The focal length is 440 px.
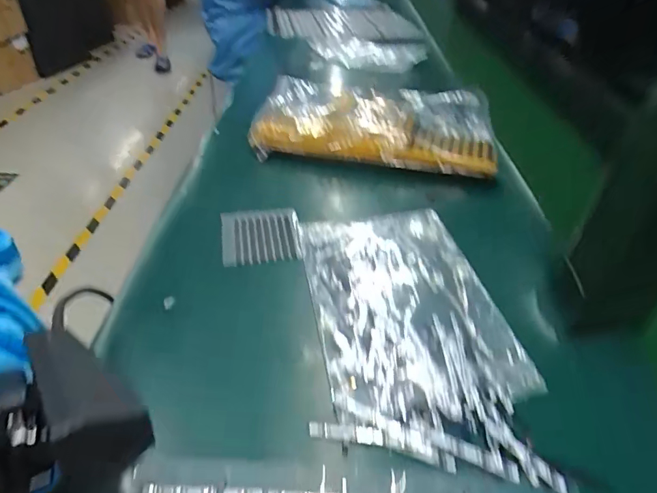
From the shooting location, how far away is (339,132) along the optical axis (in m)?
0.458

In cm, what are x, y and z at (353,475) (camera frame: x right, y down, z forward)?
(1.3, 11.9, 22.6)

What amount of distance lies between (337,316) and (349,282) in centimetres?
3.3

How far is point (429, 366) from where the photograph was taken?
27.5 cm

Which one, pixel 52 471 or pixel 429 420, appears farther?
pixel 429 420

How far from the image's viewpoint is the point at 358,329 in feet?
0.980

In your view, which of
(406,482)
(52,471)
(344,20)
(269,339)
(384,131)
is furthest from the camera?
(344,20)

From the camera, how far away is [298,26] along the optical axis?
3.857 ft

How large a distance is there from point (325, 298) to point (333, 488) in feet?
0.429

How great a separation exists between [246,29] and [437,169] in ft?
4.073

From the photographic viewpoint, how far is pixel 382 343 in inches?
11.23

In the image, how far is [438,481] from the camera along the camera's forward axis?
8.92 inches

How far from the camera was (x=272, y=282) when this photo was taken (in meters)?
0.338

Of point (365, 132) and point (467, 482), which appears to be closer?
point (467, 482)

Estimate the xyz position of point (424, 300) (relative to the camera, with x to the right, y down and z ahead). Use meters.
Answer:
(0.070, 0.039, 0.320)

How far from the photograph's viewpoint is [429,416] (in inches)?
9.92

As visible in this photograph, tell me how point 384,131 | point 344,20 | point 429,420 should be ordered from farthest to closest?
1. point 344,20
2. point 384,131
3. point 429,420

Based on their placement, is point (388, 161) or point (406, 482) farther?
point (388, 161)

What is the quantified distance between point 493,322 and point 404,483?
0.129 meters

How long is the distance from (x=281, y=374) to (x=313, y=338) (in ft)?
0.110

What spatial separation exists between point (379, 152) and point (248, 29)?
118.8cm

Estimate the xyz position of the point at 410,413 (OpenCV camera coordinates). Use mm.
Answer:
(47, 96, 251)

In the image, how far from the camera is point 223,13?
1.561 m
